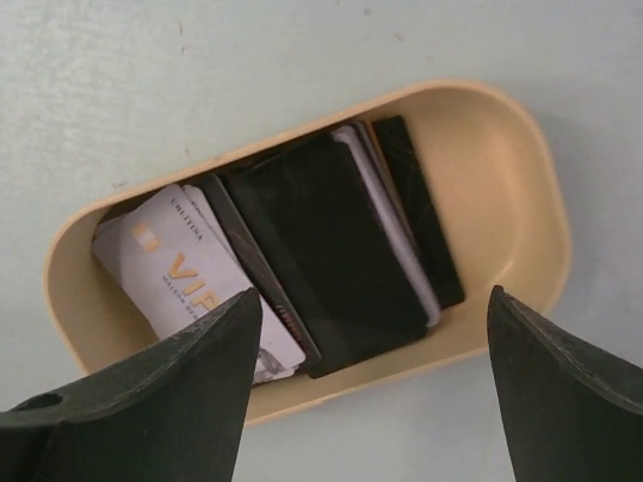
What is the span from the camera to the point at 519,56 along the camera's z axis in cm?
19.9

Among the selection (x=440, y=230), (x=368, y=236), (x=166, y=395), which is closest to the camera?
(x=166, y=395)

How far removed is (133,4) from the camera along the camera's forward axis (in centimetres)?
20.7

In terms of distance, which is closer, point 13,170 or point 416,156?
point 416,156

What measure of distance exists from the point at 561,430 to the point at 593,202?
156 mm

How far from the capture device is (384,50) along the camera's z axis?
203 millimetres

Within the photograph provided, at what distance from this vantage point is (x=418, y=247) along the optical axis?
0.692 ft

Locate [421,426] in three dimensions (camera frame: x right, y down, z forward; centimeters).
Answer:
(5.0, 9.3, 25.2)

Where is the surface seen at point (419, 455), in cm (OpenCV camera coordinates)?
(5.0, 10.9, 25.7)

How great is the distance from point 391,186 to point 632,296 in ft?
0.418

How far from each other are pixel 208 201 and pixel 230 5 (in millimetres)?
77

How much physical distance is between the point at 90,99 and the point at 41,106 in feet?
0.068

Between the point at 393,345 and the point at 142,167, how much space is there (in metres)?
0.129

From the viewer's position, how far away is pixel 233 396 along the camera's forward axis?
0.123 metres

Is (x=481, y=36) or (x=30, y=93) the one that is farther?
(x=30, y=93)

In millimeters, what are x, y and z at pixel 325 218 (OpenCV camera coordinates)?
(2, -8, 194)

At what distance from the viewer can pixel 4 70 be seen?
219 mm

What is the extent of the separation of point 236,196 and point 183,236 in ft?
0.092

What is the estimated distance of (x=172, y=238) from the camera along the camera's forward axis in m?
0.205

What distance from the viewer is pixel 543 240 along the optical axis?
0.195 meters

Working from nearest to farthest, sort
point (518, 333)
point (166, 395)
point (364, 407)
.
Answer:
point (166, 395)
point (518, 333)
point (364, 407)

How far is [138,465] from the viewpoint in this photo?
7.6 centimetres

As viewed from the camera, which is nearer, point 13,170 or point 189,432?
point 189,432
